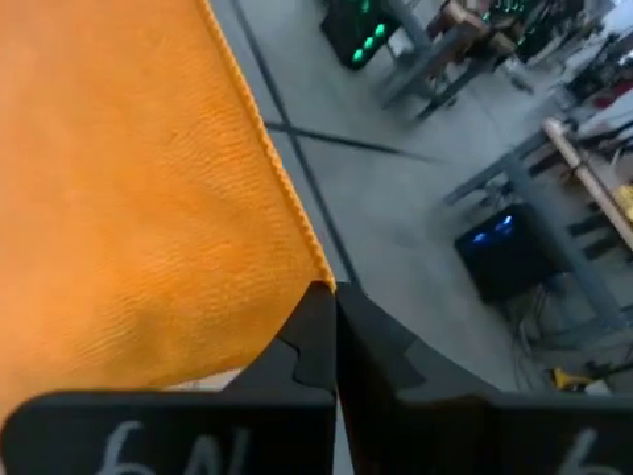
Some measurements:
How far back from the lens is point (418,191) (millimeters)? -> 3224
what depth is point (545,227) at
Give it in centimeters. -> 286.0
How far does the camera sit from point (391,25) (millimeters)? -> 3357
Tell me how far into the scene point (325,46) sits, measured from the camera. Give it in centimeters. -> 352.1
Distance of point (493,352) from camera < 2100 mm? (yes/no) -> No
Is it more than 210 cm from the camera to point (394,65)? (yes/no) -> Yes
